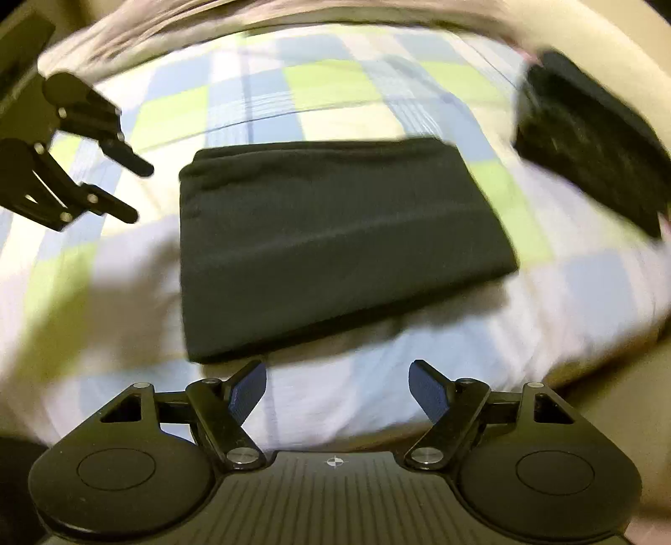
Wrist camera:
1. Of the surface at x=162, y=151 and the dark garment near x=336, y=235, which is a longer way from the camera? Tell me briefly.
The surface at x=162, y=151 is the farther one.
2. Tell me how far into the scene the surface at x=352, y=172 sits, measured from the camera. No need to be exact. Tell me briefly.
Somewhere near 12 inches.
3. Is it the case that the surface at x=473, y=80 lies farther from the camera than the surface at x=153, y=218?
Yes.
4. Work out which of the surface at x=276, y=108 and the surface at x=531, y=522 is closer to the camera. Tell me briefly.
Looks like the surface at x=531, y=522.
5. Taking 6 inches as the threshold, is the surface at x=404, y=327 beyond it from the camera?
Yes.
